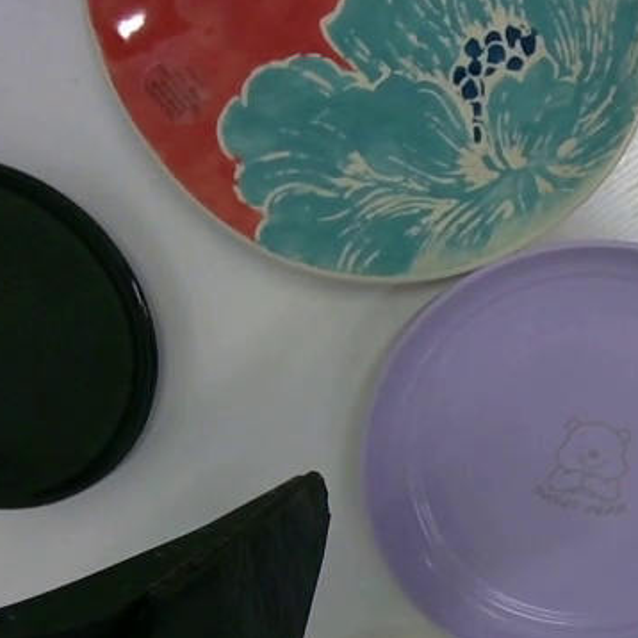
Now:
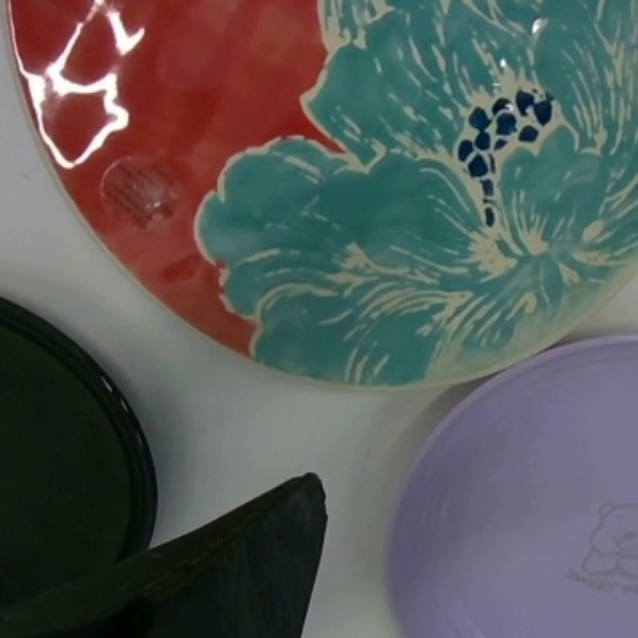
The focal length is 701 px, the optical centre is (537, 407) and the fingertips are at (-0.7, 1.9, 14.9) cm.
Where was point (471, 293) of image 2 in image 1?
[457, 200]
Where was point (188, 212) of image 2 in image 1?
[213, 113]
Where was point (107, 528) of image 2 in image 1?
[107, 413]
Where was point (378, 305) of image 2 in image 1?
[373, 208]
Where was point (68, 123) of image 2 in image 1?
[119, 24]
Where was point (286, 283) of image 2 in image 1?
[293, 182]
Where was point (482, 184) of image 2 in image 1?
[472, 106]
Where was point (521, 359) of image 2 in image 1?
[497, 257]
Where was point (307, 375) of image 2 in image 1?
[303, 261]
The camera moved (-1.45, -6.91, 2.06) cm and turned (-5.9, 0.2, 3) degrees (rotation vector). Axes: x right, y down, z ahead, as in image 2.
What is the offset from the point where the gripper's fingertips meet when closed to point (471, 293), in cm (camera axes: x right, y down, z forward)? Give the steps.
Same point in image 1: (457, 200)
Lens distortion: small
With the camera's turn undone = (457, 200) rotated by (5.9, -0.2, -3) degrees = (438, 123)
Shift in y = 123 - 293 = -170 px
Pixels from centre = 123 - 407 = -284 px
Depth = (focal length * move down - pixels from centre * move ahead) / shift = (701 * (-6.91) - (-284) * 2.06) / (-170) = (-4843.91 - (-585.04)) / (-170) = -4258.87 / (-170) = 25.1 cm
Right of the camera = (x - centre x) * depth / focal length = (471 - 537) * 25.1 / 701 = -2.4 cm
Down from the camera = (y - centre y) * depth / focal length = (293 - 407) * 25.1 / 701 = -4.1 cm
Offset = (right, down, depth) - fingertips = (-2.4, -4.1, 25.1) - (-0.7, 1.9, 14.9) = (-1.7, -6.0, 10.2) cm
Would the fingertips close on that exact spot? no
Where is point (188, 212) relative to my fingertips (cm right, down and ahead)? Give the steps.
Same point in image 1: (213, 113)
Lens distortion: small
With the camera's turn undone = (213, 113) rotated by (5.9, -0.2, -3) degrees = (176, 42)
Shift in y = 42 - 212 = -170 px
Pixels from centre = 42 - 407 = -365 px
Depth = (focal length * move down - pixels from centre * move ahead) / shift = (701 * (-6.91) - (-365) * 2.06) / (-170) = (-4843.91 - (-751.9)) / (-170) = -4092.01 / (-170) = 24.1 cm
Right of the camera: about -12.2 cm
Down from the camera: about -6.8 cm
Offset = (right, down, depth) - fingertips = (-12.2, -6.8, 24.1) - (-0.7, 1.9, 14.9) = (-11.5, -8.7, 9.2) cm
Would the fingertips close on that exact spot? no
